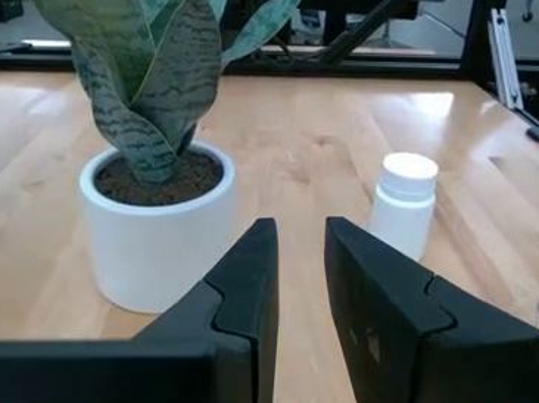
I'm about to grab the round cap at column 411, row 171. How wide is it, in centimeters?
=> 3.3 centimeters
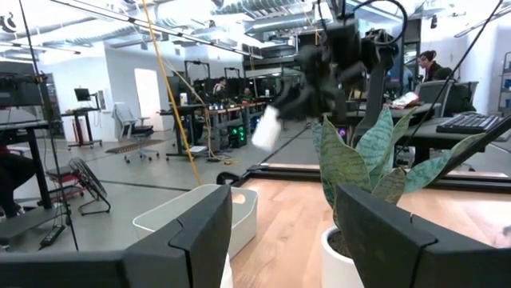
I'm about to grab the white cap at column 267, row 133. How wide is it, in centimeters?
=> 4.0 centimeters
